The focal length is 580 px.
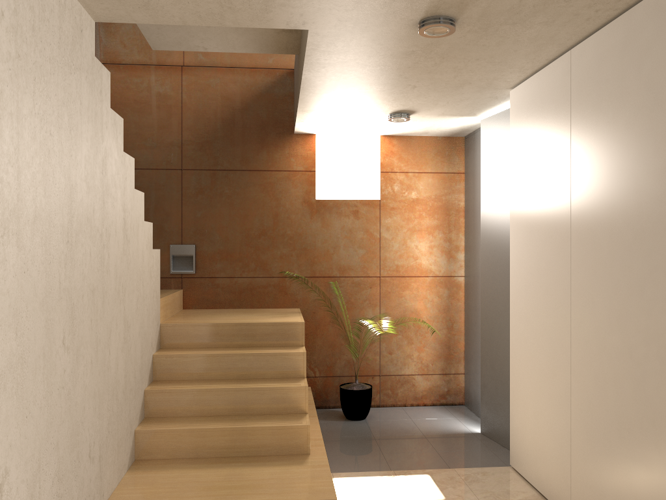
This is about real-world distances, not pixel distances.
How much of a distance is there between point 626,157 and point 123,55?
440cm

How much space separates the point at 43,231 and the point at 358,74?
210 cm

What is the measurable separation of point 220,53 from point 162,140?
98 cm

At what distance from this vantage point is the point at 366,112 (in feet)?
14.7

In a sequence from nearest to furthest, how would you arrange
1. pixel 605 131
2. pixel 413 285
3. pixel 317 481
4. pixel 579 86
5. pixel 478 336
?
pixel 605 131, pixel 579 86, pixel 317 481, pixel 478 336, pixel 413 285

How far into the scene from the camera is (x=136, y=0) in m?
2.47

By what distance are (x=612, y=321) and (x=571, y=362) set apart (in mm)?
456

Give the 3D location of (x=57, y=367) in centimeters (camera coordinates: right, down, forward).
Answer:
(-107, 46, 224)

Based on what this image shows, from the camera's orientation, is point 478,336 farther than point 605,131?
Yes

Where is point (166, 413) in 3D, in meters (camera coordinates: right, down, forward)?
(-1.07, 1.05, 3.71)

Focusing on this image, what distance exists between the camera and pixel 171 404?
12.2 ft

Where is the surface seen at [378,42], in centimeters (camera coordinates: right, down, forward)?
(23, -107, 297)

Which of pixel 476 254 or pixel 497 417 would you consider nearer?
pixel 497 417

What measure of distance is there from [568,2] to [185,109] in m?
3.58

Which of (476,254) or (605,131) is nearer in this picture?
(605,131)

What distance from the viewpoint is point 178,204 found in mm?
5185

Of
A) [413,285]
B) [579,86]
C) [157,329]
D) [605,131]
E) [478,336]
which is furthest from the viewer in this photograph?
[413,285]

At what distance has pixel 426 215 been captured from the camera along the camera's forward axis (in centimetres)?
540

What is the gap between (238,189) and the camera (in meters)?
5.23

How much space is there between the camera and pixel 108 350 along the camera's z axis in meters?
2.92

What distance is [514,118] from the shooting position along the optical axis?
12.3ft

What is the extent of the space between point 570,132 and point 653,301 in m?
1.06

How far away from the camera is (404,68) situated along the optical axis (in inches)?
134
